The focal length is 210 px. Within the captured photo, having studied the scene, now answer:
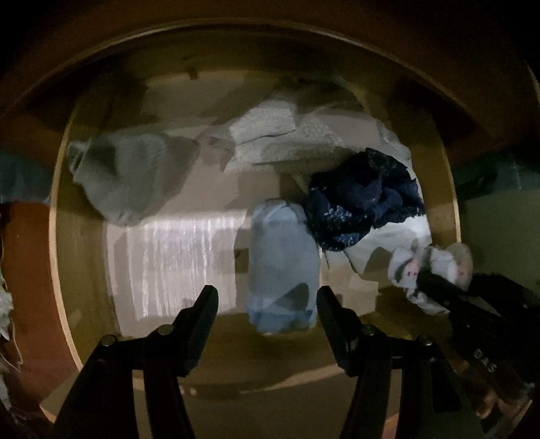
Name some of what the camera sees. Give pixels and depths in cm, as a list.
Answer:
- light blue folded garment [284, 270]: 14.1 cm

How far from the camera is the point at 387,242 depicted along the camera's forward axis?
180mm

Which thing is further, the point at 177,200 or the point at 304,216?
the point at 177,200

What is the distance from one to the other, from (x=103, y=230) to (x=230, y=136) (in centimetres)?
14.8

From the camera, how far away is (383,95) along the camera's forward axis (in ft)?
0.684

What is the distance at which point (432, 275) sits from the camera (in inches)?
4.86

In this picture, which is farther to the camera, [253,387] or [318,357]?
[318,357]

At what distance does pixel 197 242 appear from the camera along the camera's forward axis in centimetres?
17.3

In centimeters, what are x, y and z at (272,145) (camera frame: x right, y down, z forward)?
(0.4, -6.2, 13.9)

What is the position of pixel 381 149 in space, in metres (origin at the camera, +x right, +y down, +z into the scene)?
(0.112, -0.081, 0.168)

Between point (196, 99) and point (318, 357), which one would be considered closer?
point (318, 357)

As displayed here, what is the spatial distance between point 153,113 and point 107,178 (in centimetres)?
10.2

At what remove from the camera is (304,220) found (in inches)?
5.49

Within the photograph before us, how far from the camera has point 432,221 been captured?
17.9cm

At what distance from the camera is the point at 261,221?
0.143 meters

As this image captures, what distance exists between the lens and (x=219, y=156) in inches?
7.04

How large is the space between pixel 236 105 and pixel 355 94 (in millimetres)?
156

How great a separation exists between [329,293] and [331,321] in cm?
2.0
